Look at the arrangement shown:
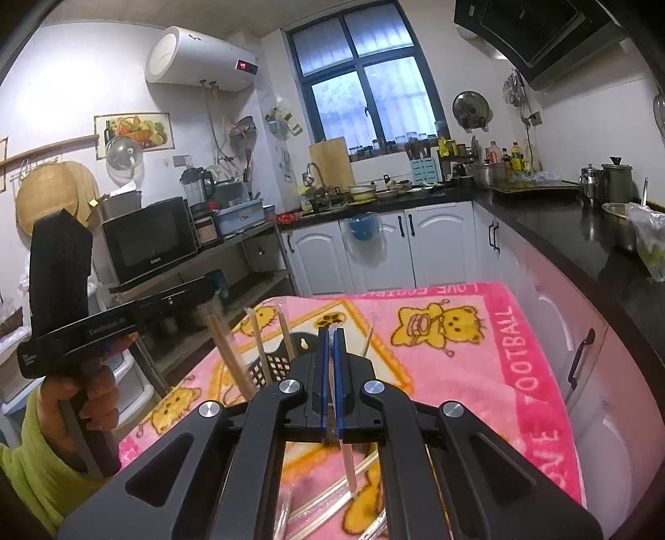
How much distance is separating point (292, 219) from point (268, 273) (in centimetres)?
43.0

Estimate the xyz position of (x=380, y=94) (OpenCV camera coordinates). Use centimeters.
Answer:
(41.8, -149.4, 172.3)

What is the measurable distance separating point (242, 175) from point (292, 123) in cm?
64.5

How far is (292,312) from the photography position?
78.4 centimetres

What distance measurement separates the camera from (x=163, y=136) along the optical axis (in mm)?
1209

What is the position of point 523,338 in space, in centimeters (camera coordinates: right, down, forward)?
(38.4, 13.2, 38.8)

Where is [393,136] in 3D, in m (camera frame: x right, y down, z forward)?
(0.517, -1.108, 1.812)

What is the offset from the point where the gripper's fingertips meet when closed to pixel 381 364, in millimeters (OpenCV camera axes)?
(98, 142, 335)

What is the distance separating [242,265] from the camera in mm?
1863

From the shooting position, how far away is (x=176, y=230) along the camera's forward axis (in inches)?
36.71

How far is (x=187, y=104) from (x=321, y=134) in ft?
3.87

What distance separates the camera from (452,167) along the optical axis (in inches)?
61.20

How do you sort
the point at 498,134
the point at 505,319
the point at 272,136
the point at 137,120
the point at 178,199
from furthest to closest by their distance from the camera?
the point at 272,136, the point at 498,134, the point at 137,120, the point at 178,199, the point at 505,319

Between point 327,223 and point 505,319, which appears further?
point 327,223

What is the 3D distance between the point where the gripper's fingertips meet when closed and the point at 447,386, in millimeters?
340

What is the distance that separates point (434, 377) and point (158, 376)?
3.314ft

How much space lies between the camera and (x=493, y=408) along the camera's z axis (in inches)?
11.07

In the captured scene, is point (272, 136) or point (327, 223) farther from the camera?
point (272, 136)

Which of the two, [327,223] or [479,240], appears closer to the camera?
[479,240]

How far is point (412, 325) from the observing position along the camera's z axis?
0.56 meters

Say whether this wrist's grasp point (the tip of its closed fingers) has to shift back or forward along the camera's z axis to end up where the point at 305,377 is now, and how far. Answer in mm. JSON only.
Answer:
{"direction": "back", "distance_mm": 41}

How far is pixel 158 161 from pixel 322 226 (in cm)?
116.1

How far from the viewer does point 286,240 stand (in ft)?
5.72

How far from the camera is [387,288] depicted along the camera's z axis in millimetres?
1635

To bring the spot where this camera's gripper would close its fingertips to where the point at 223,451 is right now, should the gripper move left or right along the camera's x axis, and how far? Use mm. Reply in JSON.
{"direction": "left", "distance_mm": 33}

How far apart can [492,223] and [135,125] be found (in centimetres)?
198.2

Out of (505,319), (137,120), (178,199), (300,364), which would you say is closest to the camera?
(300,364)
